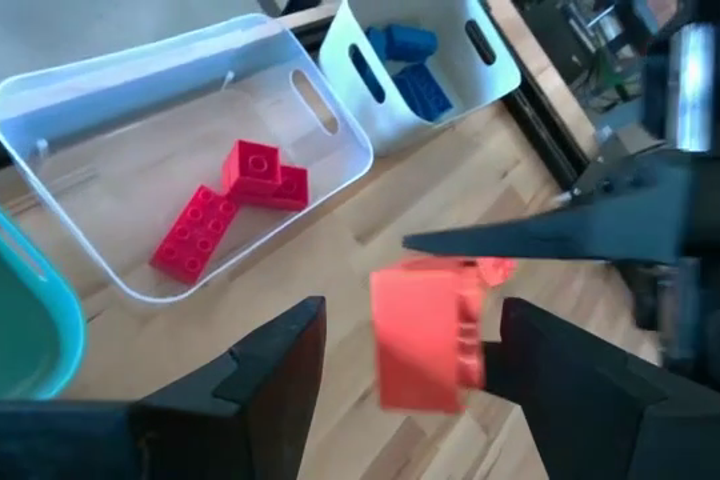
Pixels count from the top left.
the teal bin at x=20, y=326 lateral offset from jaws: Left: 216 mm
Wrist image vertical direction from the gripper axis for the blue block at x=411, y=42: Up
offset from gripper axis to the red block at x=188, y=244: Left: 142 mm, down: 44 mm
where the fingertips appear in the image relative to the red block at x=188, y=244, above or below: Below
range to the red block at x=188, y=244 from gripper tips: 230 mm
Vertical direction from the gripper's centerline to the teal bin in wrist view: Down
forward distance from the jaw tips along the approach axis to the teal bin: 115 mm
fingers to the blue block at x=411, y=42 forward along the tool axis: 409 mm
